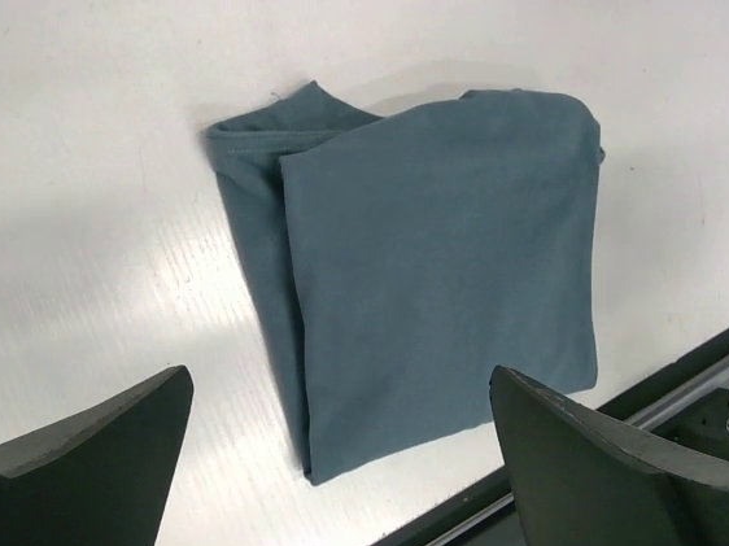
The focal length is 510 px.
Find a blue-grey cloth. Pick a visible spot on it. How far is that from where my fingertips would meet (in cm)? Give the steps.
Where the fingertips would meet: at (331, 377), depth ≈ 14.9 cm
Blue-grey cloth: at (414, 243), depth ≈ 32.4 cm
Forward = object depth - fingertip depth = 32.4 - 14.9 = 17.5 cm
Right of the fingertips ≈ 5.1 cm
Down from the fingertips ≈ -6.5 cm
Straight-line distance = sqrt(forward^2 + right^2 + down^2) = sqrt(17.5^2 + 5.1^2 + (-6.5)^2) = 19.4 cm
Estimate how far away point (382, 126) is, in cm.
30.4
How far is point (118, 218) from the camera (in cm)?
27.1
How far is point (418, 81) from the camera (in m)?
0.32
